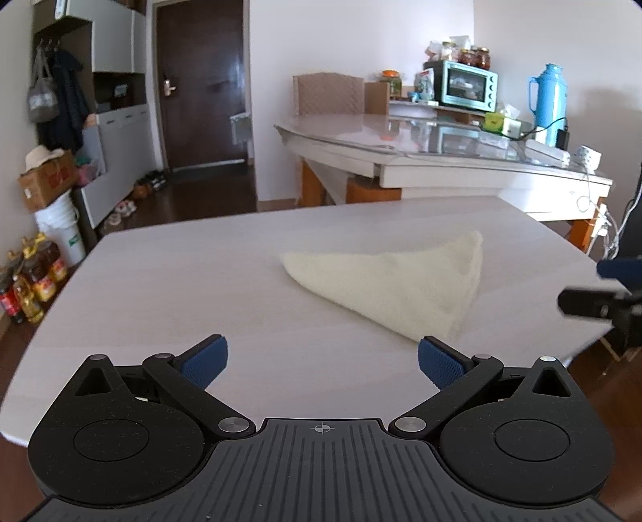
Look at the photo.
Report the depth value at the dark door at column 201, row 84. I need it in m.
2.736 meters

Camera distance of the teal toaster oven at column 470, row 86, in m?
1.538 meters

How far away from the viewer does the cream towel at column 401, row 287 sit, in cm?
29.1 centimeters

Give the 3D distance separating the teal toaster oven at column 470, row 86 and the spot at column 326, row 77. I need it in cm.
94.6 centimeters

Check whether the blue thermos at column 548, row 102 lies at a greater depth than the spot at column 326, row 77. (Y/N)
N

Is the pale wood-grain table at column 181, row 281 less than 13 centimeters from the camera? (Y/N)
N

